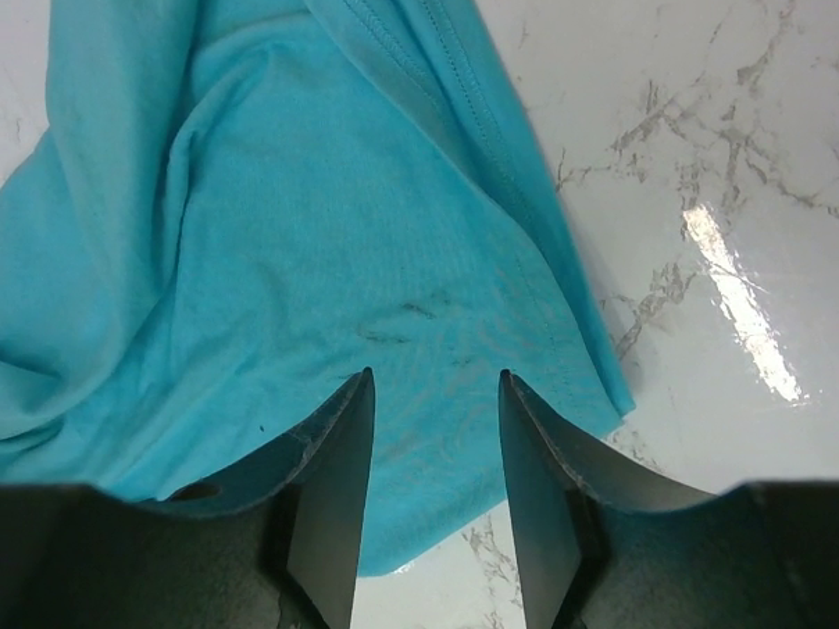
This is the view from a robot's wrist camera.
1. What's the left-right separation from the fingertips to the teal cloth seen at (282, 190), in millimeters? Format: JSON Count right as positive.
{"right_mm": -65}
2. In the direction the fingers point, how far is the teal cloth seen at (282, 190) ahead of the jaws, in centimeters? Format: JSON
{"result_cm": 10.8}
